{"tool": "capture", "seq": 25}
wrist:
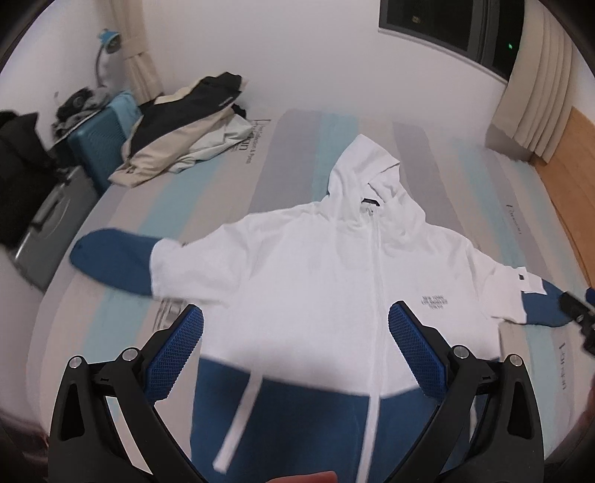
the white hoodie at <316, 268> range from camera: 42 cm
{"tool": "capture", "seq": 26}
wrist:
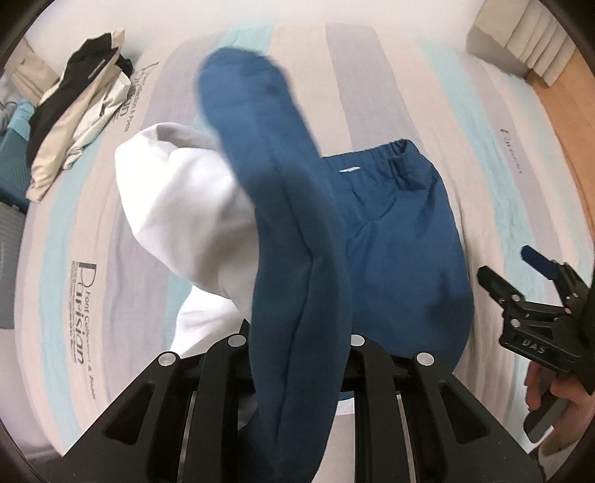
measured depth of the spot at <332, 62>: 39 cm
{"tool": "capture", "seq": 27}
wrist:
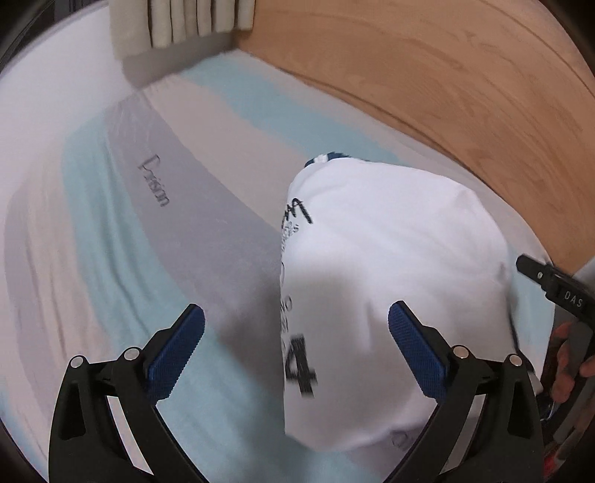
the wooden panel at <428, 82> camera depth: 36 cm
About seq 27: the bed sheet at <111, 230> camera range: 29 cm
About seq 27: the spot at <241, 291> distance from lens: 25 cm
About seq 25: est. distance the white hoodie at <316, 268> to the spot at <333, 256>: 4 cm
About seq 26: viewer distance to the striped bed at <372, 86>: 38 cm
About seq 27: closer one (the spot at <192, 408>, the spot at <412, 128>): the spot at <192, 408>
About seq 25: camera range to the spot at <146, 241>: 41 cm
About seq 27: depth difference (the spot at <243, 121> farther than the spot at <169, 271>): 17 cm
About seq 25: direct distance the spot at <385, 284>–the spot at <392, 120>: 76 cm
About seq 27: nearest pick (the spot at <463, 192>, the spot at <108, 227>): the spot at <463, 192>
